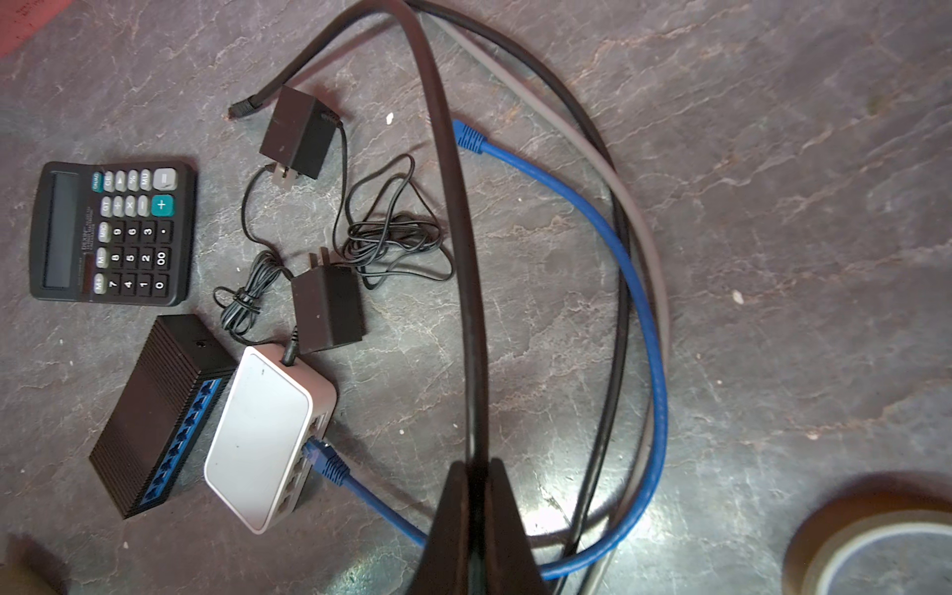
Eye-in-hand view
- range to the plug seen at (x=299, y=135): 230 millimetres
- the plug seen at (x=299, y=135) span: 73 millimetres
